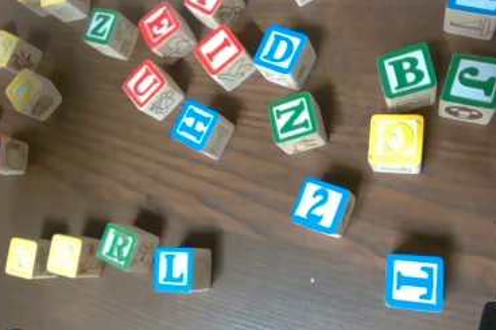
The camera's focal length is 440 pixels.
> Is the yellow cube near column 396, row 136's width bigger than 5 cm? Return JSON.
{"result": false}
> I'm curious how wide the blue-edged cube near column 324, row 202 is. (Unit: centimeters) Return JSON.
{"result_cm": 3.2}
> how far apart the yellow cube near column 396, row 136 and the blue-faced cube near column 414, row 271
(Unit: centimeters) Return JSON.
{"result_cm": 7.9}
